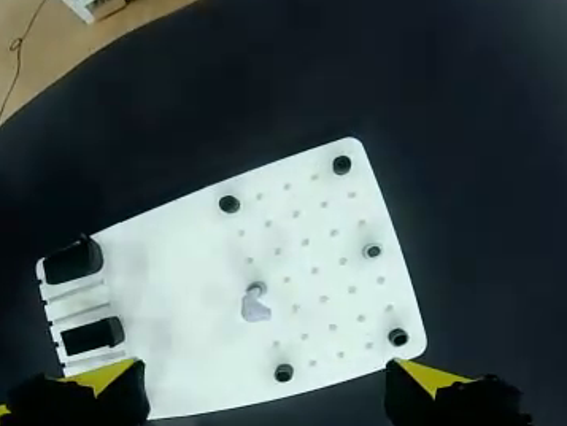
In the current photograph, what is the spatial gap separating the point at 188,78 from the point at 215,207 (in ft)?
0.38

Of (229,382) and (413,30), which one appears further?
(413,30)

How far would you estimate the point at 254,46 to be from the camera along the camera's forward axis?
0.834 ft

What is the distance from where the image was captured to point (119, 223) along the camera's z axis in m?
0.24

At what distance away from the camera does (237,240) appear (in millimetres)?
227

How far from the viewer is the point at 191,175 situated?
0.24m

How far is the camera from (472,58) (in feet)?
0.76

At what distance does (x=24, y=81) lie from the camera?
1257 millimetres

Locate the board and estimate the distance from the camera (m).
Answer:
[315, 218], 0.223 m

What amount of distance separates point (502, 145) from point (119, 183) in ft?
1.01

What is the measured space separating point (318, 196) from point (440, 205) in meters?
0.09

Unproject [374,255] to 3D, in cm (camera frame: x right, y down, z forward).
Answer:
(5.8, 2.6, 20.8)

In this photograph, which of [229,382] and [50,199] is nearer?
[229,382]

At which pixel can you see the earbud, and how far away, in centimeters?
(256, 302), 19.0 centimeters

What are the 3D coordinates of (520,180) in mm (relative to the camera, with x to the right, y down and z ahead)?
(183, -30, 213)

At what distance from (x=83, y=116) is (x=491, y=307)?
381mm

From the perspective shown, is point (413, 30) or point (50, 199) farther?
point (50, 199)

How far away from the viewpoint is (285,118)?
24.1cm

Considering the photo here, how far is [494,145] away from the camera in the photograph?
0.22 metres
